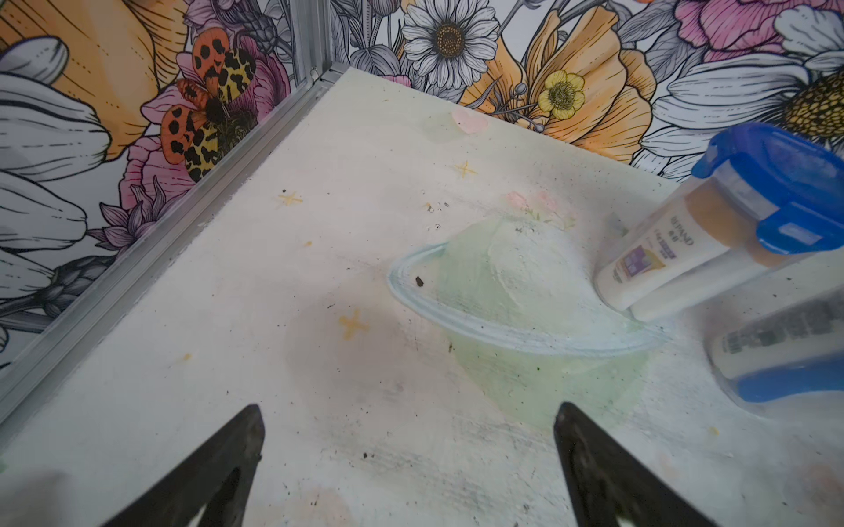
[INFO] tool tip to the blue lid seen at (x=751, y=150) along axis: 11 centimeters
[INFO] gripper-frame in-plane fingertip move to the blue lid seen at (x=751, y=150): 19 centimeters right; 6 centimeters up
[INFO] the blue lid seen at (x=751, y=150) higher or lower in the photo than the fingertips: higher
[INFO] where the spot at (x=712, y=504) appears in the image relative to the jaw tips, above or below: below
